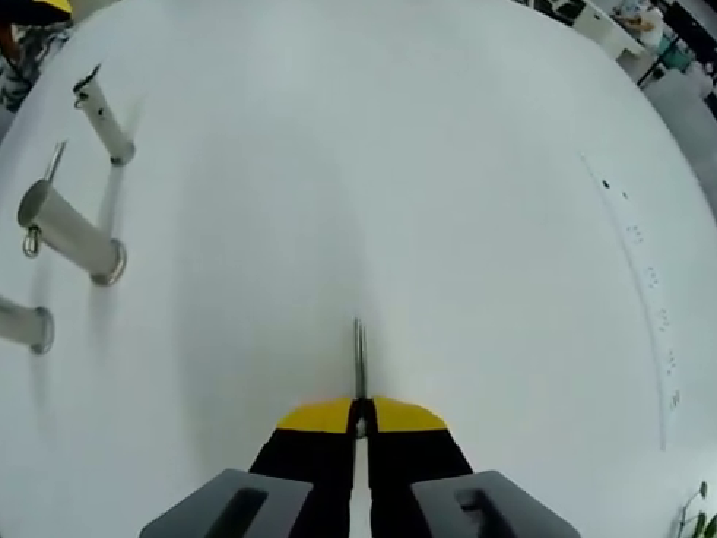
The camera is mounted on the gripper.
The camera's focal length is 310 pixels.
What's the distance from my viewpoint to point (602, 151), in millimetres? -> 236 mm
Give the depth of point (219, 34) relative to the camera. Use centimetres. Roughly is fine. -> 20 cm
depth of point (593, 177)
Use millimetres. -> 212 mm
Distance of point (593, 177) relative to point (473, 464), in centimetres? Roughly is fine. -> 25 cm
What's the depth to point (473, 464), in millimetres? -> 120 mm
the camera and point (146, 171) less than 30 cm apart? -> Yes
